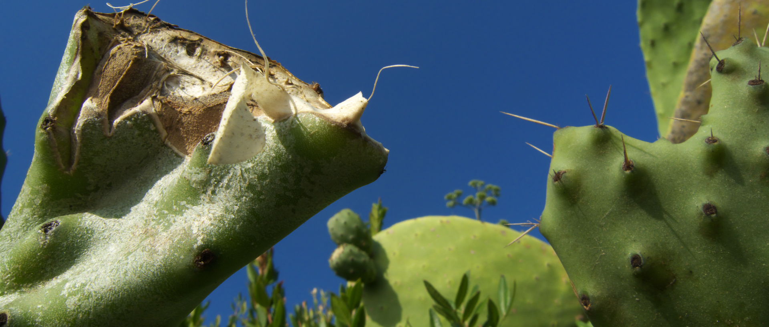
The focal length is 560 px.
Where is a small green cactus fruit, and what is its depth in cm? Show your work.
Pixel: (352, 263)
Endpoints: (331, 253), (375, 275)
Span in the image = sqrt((375 - 331)^2 + (275 - 253)^2) = 49 px
Actual span ≈ 5.0 cm
Distance from the camera = focal length * actual span / span in the image = 560 * 5.0 / 49 = 57.1 cm
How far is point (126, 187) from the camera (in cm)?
26.3
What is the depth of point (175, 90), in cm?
26.4
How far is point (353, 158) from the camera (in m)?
0.231
